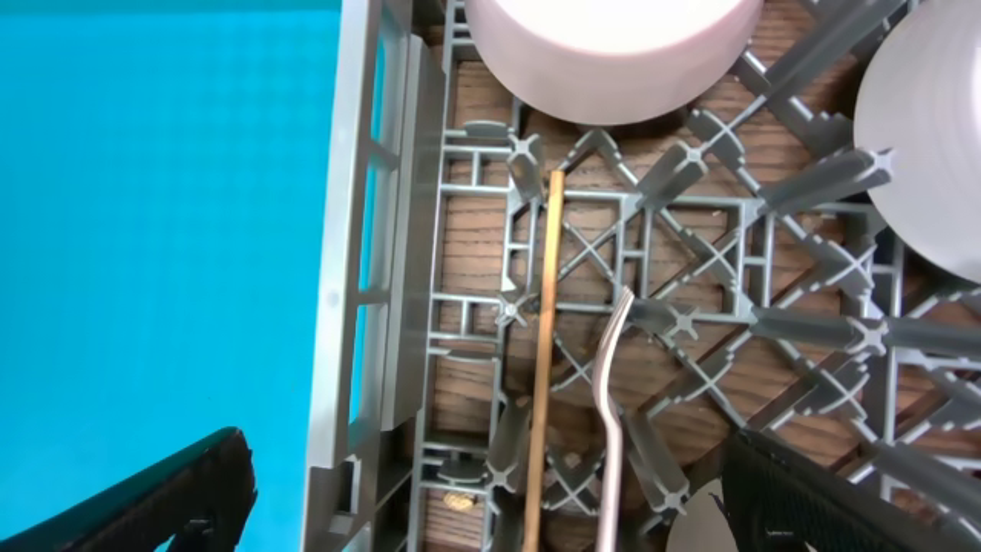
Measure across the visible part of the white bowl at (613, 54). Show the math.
Actual span ≈ 9.1 cm
Edge pixels: (483, 62), (733, 62)
Span in the image = 733 - 483 = 250 px
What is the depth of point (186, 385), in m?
0.276
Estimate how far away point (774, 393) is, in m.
0.229
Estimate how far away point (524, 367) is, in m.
0.245
